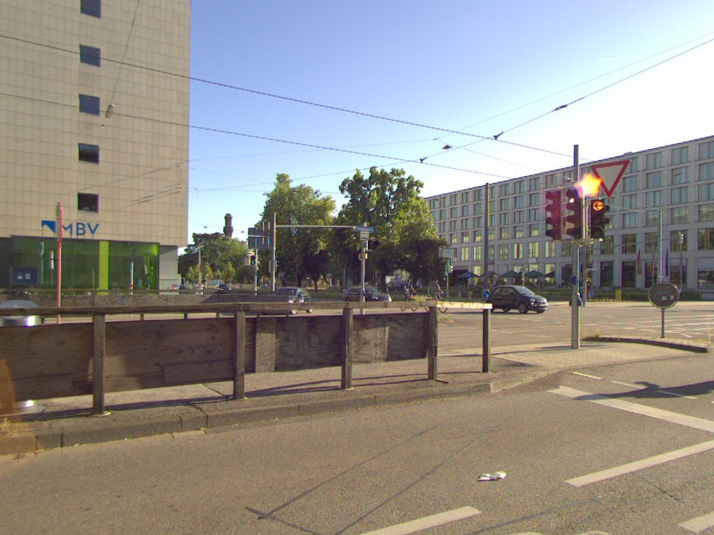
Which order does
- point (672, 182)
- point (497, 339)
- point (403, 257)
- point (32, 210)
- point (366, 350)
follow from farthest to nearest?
1. point (672, 182)
2. point (403, 257)
3. point (32, 210)
4. point (497, 339)
5. point (366, 350)

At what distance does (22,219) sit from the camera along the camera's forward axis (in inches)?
1311

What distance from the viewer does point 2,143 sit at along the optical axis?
32828 millimetres

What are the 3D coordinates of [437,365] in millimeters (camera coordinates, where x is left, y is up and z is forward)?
(-1248, -1469, 7934)

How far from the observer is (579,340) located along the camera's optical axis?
12.0m

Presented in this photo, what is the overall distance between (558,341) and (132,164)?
33778 millimetres

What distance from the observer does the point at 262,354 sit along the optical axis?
586 centimetres

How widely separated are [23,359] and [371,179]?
65460 mm

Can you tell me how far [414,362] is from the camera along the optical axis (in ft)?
27.4

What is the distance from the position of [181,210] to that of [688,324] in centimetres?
3293

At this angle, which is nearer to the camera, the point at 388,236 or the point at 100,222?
the point at 100,222

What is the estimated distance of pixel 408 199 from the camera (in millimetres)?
63559

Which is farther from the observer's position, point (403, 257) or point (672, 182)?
point (672, 182)

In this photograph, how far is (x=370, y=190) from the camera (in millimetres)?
64092

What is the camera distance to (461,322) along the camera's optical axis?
18234mm

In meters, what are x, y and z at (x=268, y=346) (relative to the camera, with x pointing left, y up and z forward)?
(1.04, -0.89, 5.94)

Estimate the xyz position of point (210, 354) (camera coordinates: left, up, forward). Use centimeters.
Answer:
(162, -92, 558)

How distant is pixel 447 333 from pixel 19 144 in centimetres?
3271

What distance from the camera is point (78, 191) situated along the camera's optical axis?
1502 inches

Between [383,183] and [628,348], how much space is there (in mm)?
56722

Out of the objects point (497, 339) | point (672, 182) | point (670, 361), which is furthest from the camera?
point (672, 182)

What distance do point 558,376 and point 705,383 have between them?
204cm
